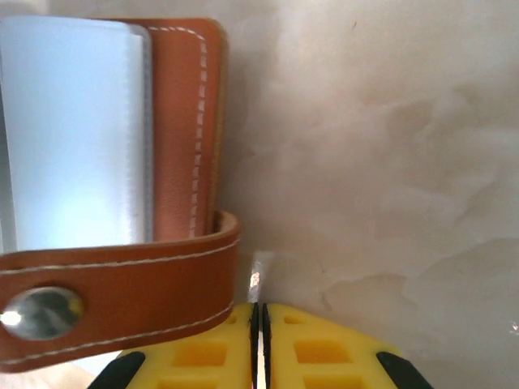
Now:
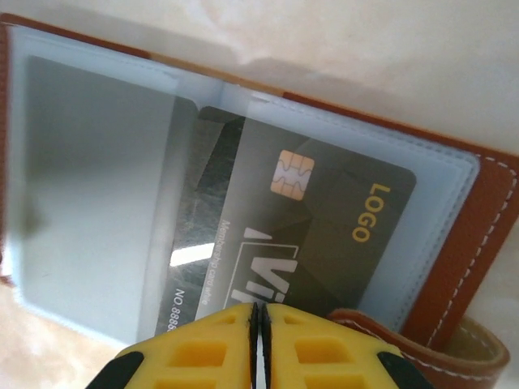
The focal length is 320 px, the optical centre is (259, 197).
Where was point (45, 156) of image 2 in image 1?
out of view
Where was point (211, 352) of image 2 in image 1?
on the gripper
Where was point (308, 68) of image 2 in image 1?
out of view
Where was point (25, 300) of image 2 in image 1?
out of view
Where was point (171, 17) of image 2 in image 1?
out of view
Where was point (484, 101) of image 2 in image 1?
out of view
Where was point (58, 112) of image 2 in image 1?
out of view
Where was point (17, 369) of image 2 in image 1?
out of view
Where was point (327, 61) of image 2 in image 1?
out of view
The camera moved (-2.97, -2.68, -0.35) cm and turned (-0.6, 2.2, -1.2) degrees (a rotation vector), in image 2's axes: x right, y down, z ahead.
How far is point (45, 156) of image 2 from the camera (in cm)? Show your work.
Same point in image 1: out of view, so can't triangulate
Depth by eye ≈ 10.1 cm
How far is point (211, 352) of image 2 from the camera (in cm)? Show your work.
Same point in image 1: it moves with the camera, so can't triangulate
Depth by eye ≈ 6.9 cm
